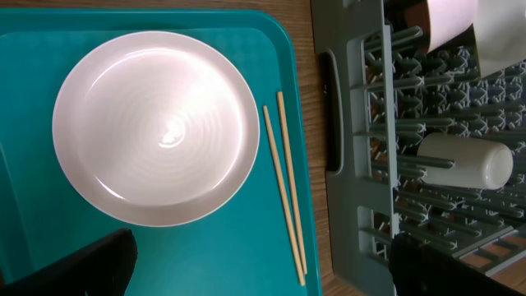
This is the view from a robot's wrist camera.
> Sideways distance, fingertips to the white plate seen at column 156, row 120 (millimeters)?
left by 105
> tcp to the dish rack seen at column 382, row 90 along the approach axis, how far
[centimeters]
19.3
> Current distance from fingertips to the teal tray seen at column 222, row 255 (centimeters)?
23.4
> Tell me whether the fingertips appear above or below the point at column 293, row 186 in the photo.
Below
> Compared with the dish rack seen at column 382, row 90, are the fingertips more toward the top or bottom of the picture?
Bottom
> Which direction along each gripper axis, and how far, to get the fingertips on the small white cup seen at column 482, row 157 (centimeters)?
right by 26.0, down by 7.5, forward by 20.7
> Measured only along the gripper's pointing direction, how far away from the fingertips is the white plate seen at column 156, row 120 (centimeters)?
17.8
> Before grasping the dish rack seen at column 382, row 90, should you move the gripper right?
Yes
